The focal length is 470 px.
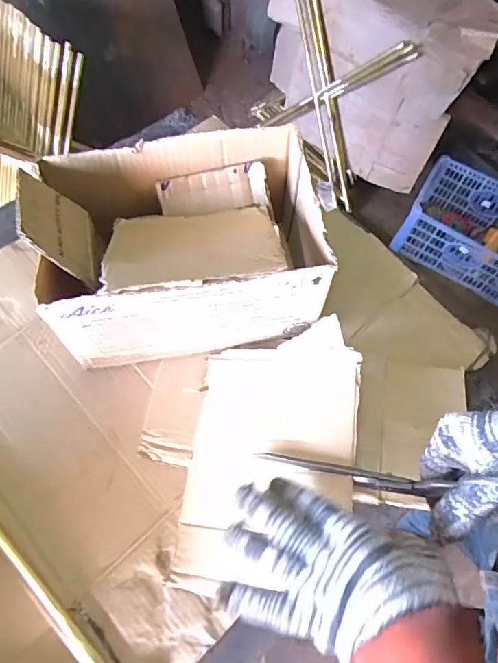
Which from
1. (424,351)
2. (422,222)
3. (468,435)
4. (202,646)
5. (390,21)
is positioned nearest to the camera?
(468,435)

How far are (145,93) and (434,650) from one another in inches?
64.16

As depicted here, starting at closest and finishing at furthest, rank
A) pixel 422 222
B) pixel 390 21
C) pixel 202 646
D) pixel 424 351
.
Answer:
pixel 202 646 → pixel 424 351 → pixel 390 21 → pixel 422 222

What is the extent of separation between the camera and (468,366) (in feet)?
1.81

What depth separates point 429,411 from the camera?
52.3 centimetres

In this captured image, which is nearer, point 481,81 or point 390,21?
point 390,21

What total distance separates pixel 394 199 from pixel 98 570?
4.513ft

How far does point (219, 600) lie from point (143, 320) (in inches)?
9.93

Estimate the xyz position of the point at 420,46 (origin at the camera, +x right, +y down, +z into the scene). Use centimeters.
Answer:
(42.8, -71.4, 117.2)

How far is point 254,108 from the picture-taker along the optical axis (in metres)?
1.52

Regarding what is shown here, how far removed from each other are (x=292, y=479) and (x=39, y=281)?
300 millimetres

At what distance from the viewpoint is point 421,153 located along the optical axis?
1.29 meters

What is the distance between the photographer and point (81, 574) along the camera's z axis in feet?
1.50

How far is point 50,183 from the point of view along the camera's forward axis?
0.49 metres

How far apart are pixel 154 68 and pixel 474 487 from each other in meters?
1.56

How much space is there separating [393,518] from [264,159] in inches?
16.15

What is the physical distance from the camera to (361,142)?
1.39 meters

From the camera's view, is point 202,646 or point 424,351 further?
point 424,351

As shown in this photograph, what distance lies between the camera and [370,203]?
151.0 centimetres

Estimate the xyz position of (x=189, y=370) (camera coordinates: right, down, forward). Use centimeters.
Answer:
(-6.9, 4.6, 54.2)

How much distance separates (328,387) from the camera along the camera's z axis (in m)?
0.49

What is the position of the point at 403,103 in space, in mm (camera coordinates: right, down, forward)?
(421, -622, 1275)

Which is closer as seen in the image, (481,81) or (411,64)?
(411,64)
